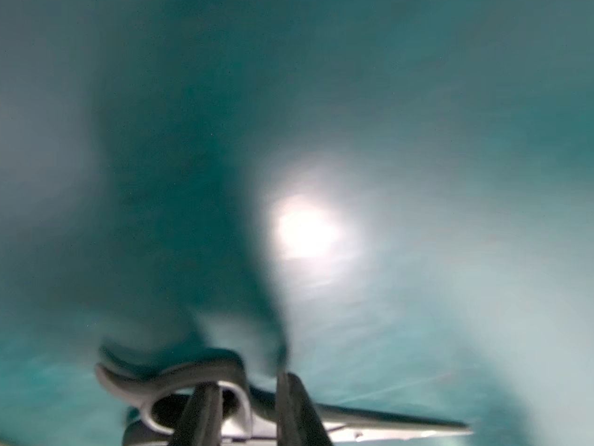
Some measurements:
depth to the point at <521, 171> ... 8 centimeters
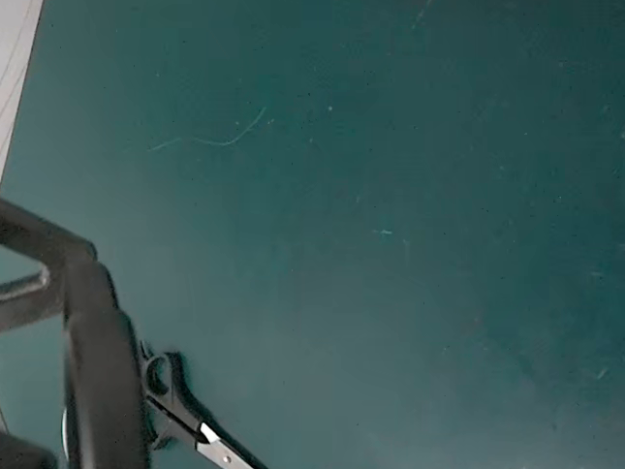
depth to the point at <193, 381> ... 34 centimeters
